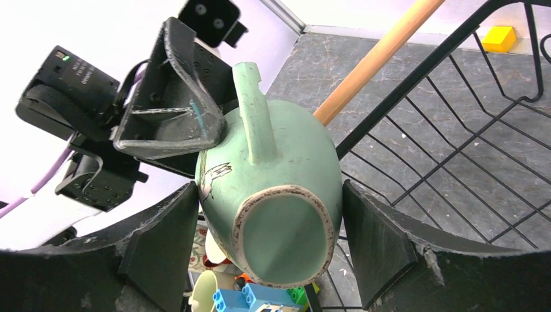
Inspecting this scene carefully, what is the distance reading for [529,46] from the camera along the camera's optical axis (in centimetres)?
35.1

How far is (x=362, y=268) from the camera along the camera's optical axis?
112 mm

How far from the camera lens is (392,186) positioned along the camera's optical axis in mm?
410

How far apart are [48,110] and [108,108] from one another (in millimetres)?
45

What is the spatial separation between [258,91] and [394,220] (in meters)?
0.070

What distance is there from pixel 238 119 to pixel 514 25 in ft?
1.390

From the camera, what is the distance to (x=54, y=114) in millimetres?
229

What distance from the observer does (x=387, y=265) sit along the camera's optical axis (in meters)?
0.088

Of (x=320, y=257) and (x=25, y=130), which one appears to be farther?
(x=25, y=130)

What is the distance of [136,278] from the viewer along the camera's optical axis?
77mm

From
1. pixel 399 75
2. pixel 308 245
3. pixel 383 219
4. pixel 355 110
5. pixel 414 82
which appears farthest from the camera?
pixel 355 110

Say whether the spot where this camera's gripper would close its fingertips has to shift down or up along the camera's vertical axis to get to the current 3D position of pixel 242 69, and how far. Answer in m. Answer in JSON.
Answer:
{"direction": "up", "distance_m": 0.053}

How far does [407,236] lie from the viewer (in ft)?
0.254

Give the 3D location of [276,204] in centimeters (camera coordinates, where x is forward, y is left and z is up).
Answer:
(10.7, -0.1, -1.8)

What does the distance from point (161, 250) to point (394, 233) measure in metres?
0.075

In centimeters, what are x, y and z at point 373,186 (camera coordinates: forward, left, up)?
(43.5, -15.4, -4.6)

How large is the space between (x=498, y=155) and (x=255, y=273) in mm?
341

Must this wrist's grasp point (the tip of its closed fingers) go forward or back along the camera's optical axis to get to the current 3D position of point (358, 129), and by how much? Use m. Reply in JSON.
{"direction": "forward", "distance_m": 0.147}

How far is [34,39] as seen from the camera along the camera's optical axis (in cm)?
60.8

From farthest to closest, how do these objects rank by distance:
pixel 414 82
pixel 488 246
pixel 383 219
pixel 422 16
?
pixel 414 82 > pixel 422 16 > pixel 383 219 > pixel 488 246

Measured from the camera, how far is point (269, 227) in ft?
0.360

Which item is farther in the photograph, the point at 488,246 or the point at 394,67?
the point at 394,67

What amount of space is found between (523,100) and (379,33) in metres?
0.302

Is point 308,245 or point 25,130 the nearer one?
point 308,245

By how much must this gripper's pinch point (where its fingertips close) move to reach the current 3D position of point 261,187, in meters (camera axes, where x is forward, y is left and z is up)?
(-0.042, 0.003, 0.005)

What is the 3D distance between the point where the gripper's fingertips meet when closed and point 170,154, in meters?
0.061

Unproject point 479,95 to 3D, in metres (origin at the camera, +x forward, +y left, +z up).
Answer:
(0.366, -0.270, 0.081)
